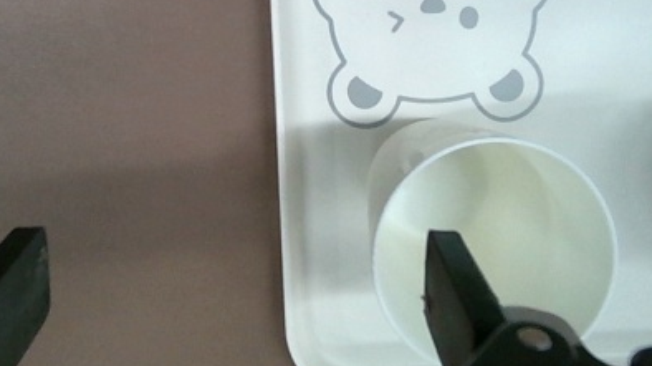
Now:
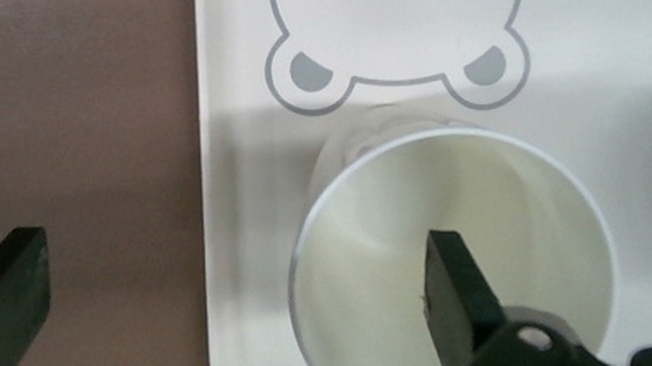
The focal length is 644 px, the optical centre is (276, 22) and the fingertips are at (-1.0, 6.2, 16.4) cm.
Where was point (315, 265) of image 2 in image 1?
[375, 249]
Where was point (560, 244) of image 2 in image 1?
[570, 226]
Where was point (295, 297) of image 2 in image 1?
[353, 278]
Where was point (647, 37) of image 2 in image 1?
[640, 60]
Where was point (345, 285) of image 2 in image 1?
[398, 268]
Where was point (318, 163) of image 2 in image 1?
[372, 168]
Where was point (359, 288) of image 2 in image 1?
[410, 269]
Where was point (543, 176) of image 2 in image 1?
[558, 174]
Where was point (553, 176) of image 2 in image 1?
[566, 174]
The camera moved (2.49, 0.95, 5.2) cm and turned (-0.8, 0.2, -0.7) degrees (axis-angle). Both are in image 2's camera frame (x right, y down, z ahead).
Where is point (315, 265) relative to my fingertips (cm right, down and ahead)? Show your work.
Same point in image 1: (375, 249)
Lens distortion: small
Without the rotation = (375, 249) rotated by (0.8, -0.2, 0.7) degrees = (370, 240)
Parallax in x = 370 - 315 = 55 px
Pixels from centre = 370 - 276 = 94 px
Depth = (focal length × move right - pixels from centre × move ahead) / parallax = (644 × 2.49 - 94 × 5.2) / 55 = (1603.56 - 488.8) / 55 = 1114.76 / 55 = 20.3 cm
Right of the camera = (x - centre x) × depth / focal length = (315 - 276) × 20.3 / 644 = 1.2 cm
Down from the camera = (y - centre y) × depth / focal length = (265 - 22) × 20.3 / 644 = 7.7 cm
Offset = (right, down, depth) - fingertips = (1.2, 7.7, 20.3) - (-1.0, 6.2, 16.4) = (2.2, 1.5, 3.9) cm
If I closed now, would that point be between the fingertips? no
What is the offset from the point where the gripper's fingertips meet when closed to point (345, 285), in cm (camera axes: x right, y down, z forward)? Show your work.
Same point in image 1: (398, 268)
Lens distortion: small
Without the rotation = (398, 268) rotated by (0.8, -0.2, 0.7) degrees = (392, 259)
Parallax in x = 392 - 345 = 47 px
Pixels from centre = 392 - 276 = 116 px
Depth = (focal length × move right - pixels from centre × move ahead) / parallax = (644 × 2.49 - 116 × 5.2) / 47 = (1603.56 - 603.2) / 47 = 1000.36 / 47 = 21.3 cm
Right of the camera = (x - centre x) × depth / focal length = (345 - 276) × 21.3 / 644 = 2.3 cm
Down from the camera = (y - centre y) × depth / focal length = (285 - 22) × 21.3 / 644 = 8.7 cm
Offset = (right, down, depth) - fingertips = (2.3, 8.7, 21.3) - (-1.0, 6.2, 16.4) = (3.3, 2.5, 4.9) cm
If I closed now, would that point be between the fingertips? no
